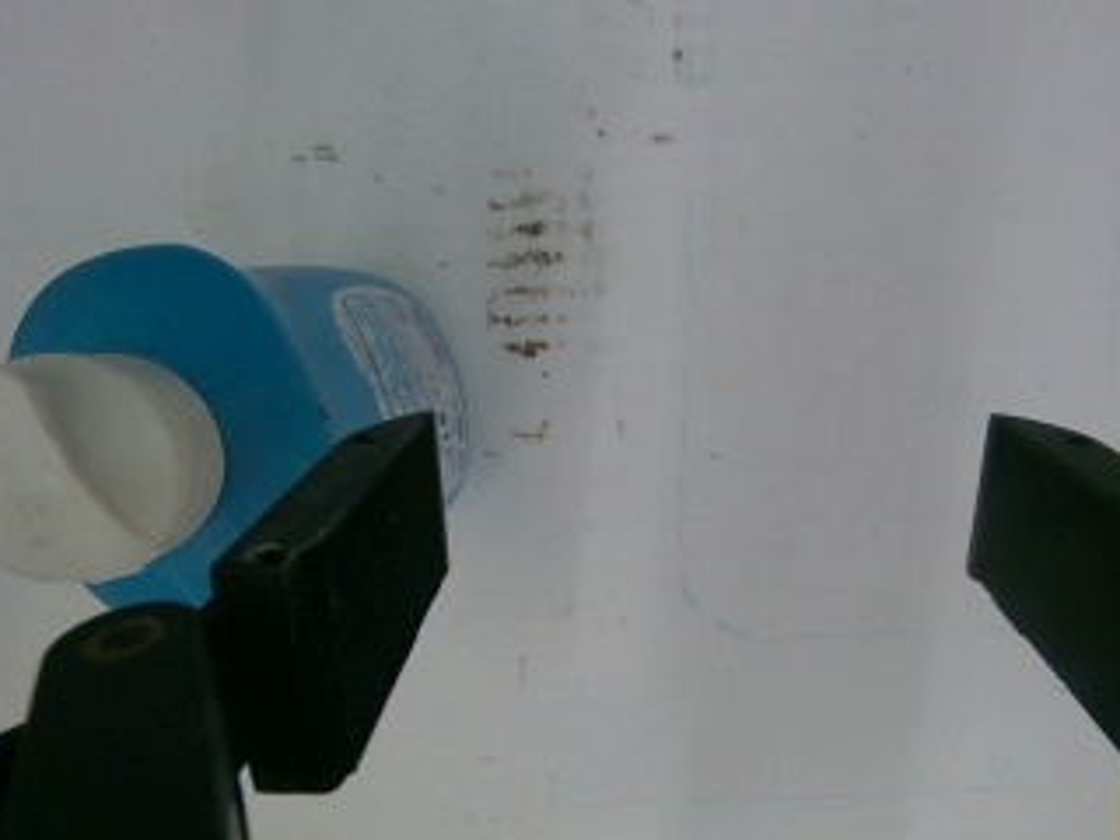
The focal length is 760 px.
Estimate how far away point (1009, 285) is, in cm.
30.7
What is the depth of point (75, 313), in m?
0.130
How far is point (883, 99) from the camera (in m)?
0.295
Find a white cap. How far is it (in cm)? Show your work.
Location: (71, 446)
Opposite edges: (68, 355), (68, 579)
Apparent size = 579 - 355 = 224 px
True size: about 3.1 cm
Depth = focal length * true size / apparent size = 760 * 3.1 / 224 = 10.5 cm
